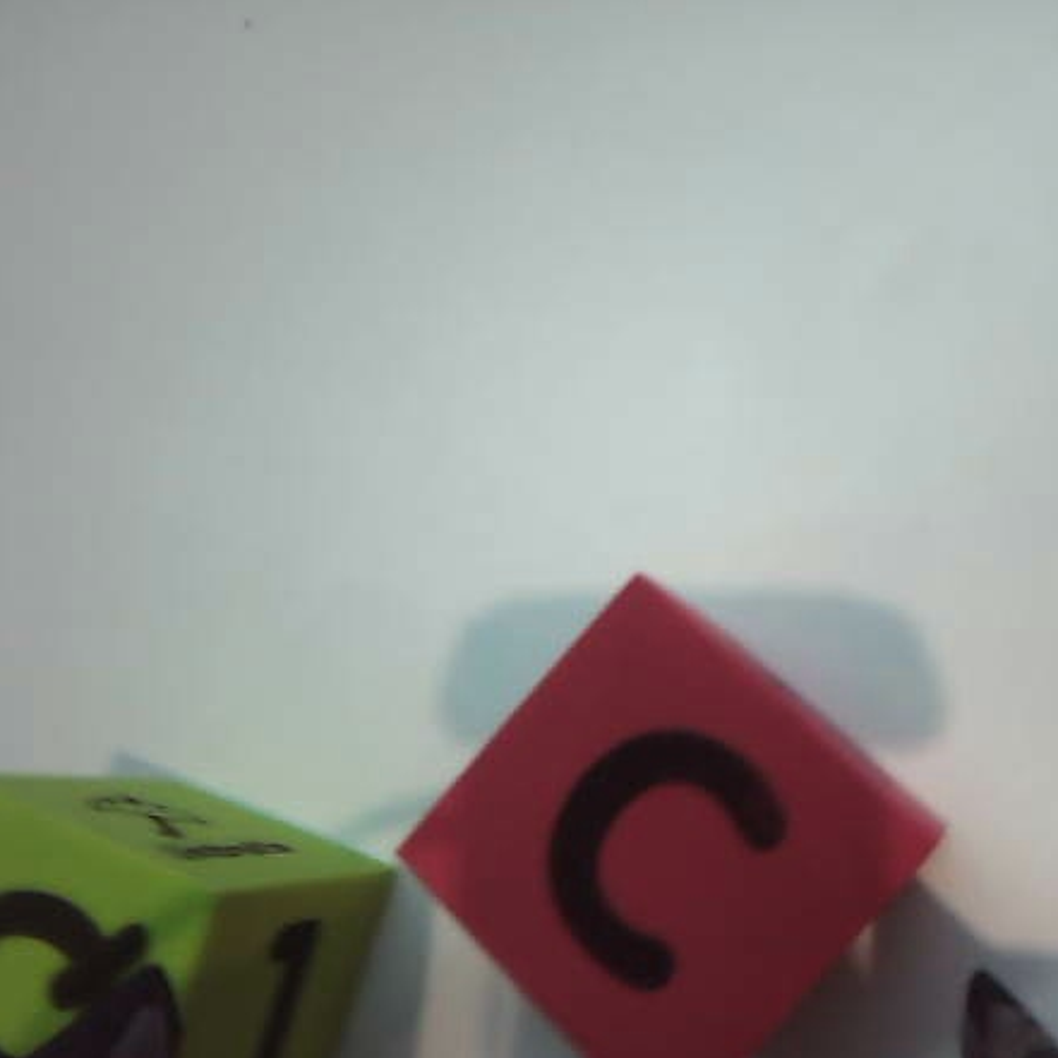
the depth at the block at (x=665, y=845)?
13.4cm
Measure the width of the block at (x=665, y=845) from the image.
4.9cm
